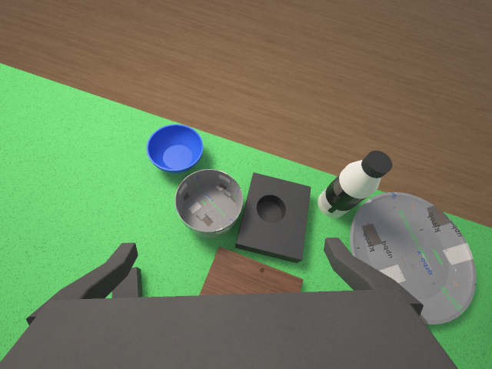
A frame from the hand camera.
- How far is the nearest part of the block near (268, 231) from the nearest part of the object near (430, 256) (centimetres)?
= 6.9
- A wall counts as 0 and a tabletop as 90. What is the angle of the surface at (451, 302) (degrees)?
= 66
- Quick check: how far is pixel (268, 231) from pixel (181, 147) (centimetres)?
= 19.7
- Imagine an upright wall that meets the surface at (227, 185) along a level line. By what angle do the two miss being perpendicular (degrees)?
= 84
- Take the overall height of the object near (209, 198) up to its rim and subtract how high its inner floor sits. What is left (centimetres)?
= 4.3
